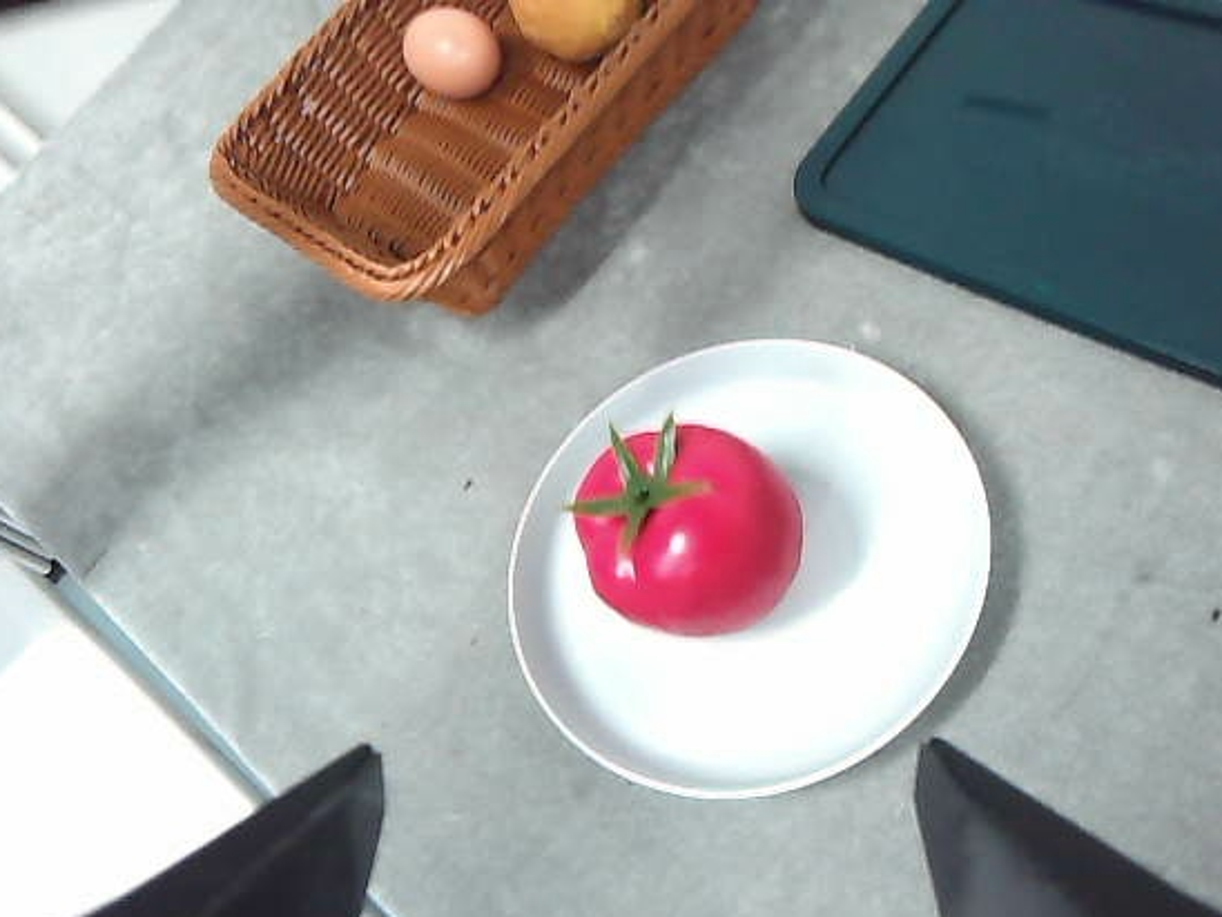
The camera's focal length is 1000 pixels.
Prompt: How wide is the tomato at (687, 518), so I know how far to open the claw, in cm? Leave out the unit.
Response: 8.3

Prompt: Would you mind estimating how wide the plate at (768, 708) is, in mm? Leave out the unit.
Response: 185

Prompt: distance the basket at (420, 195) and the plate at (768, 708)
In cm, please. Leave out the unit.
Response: 34.9

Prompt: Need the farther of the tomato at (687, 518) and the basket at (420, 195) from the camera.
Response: basket

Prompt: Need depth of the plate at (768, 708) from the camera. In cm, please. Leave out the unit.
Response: 36.5

